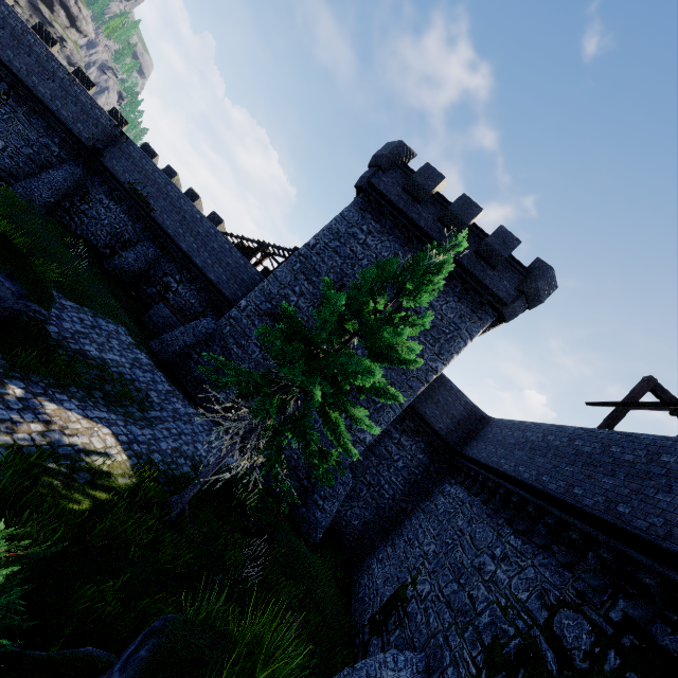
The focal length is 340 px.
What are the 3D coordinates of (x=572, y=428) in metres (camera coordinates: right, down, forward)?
(7.69, 2.95, 11.16)

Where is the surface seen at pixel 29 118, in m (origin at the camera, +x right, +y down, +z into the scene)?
(-20.05, -14.29, 21.94)

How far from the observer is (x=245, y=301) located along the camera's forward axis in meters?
17.9

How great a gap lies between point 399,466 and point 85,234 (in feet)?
83.3

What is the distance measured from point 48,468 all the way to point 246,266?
16.4 m

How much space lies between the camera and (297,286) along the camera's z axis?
1788 cm

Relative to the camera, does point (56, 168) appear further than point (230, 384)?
Yes

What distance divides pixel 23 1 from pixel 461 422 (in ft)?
400

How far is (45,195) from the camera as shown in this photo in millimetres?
22469

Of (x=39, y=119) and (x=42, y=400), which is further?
(x=39, y=119)

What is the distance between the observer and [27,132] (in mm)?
22141

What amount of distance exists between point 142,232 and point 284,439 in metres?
20.3

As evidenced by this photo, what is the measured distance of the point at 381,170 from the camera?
18.2 meters

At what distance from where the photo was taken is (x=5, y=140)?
21.8 m

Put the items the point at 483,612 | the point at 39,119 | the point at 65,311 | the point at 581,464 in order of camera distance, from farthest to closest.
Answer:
1. the point at 39,119
2. the point at 65,311
3. the point at 581,464
4. the point at 483,612

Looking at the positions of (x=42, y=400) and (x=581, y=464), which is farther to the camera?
(x=581, y=464)

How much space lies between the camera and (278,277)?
18.0 m

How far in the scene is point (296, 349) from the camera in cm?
841

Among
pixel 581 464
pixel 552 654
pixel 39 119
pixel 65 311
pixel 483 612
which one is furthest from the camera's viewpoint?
pixel 39 119

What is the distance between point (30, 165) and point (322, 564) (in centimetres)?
3023

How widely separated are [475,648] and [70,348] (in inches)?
560

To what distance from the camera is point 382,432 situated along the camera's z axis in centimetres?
1911

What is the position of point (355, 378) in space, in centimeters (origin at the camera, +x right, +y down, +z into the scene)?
(38, 91, 775)
